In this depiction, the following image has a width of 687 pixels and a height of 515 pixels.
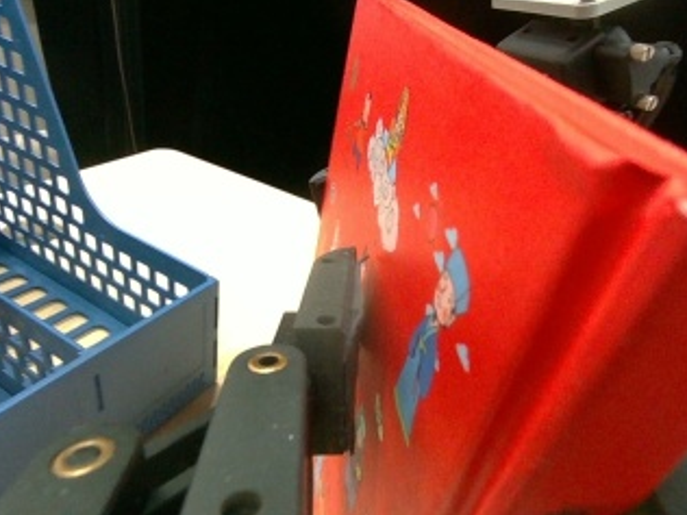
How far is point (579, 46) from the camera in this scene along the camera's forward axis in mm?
173

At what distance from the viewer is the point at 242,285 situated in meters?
0.436

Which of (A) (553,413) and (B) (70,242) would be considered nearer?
(A) (553,413)

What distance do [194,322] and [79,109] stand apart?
1.439 metres

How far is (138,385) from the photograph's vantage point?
265 mm

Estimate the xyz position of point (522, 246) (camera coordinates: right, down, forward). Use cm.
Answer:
(1.9, -0.1, 4.8)

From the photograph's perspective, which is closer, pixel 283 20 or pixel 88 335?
pixel 88 335

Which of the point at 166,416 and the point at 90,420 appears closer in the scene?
the point at 90,420

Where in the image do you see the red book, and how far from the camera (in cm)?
[516, 266], 4.9 cm

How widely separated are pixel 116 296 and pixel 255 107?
126.5cm

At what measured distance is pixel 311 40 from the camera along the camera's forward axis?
1.319 m

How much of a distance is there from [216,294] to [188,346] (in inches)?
1.39

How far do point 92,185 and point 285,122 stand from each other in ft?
3.270

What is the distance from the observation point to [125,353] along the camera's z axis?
0.245 m

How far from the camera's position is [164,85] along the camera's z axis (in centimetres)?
154.5

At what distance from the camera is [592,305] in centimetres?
4.1

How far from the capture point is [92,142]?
1516 mm

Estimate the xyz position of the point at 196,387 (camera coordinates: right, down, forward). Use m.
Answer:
(-0.098, 0.087, 0.321)
